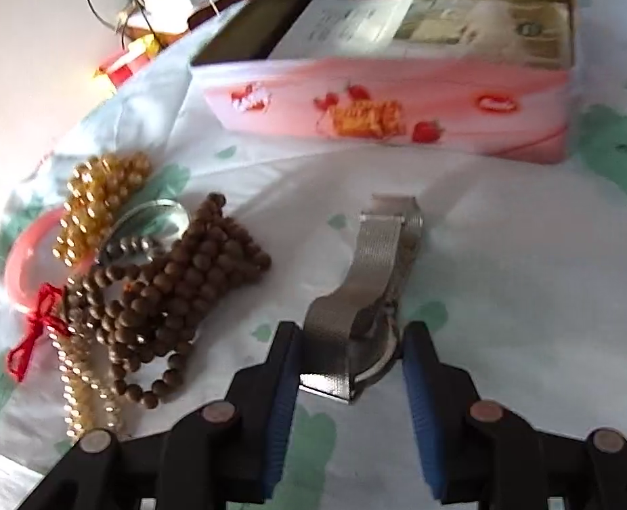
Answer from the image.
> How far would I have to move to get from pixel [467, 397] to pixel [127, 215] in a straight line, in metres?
Measured point to point, pixel [467, 397] and pixel [127, 215] are 0.200m apart.
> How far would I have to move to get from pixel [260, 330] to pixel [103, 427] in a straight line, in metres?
Measured point to point, pixel [260, 330] and pixel [103, 427] are 0.084m apart.
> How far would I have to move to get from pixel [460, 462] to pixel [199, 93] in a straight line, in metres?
Measured point to point, pixel [460, 462] and pixel [199, 93] are 0.275m apart.
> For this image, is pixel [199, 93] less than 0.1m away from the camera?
no
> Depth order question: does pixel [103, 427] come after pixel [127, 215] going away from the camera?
no
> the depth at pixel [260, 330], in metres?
Looking through the camera, pixel [260, 330] is about 0.159m away.
